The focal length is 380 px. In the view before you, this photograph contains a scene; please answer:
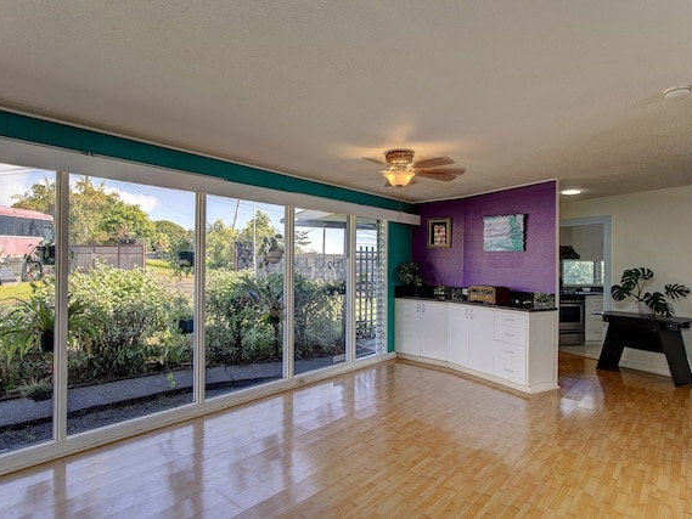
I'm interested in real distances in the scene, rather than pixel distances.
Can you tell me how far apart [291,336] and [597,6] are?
148 inches

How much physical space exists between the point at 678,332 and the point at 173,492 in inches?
219

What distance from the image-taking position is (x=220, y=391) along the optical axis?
3.74 metres

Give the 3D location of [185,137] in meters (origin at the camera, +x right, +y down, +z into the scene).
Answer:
(-1.29, -0.98, 3.00)

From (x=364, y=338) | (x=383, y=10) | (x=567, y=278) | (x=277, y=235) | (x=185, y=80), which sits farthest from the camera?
(x=567, y=278)

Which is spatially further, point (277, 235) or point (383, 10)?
point (277, 235)

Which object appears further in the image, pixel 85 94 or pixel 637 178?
pixel 637 178

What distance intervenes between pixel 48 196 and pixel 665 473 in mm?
4761

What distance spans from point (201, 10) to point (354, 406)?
11.2 ft

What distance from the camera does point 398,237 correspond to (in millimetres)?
5807

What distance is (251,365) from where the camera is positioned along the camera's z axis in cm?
405

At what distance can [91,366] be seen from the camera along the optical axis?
2.98 meters

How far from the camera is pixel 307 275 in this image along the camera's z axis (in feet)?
15.0

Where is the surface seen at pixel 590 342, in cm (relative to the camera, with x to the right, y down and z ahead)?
(428, 145, 673)

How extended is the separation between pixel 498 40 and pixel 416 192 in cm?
358

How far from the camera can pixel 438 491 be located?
7.80 feet

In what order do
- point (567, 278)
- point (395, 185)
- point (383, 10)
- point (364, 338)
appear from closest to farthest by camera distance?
point (383, 10)
point (395, 185)
point (364, 338)
point (567, 278)

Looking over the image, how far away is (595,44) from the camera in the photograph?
5.45ft

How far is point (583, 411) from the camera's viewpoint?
3717 millimetres

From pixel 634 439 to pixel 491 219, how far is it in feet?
9.36

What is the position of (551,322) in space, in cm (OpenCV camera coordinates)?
(237, 73, 442)

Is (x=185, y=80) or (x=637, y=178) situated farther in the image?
(x=637, y=178)

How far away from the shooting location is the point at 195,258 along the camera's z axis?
352 centimetres
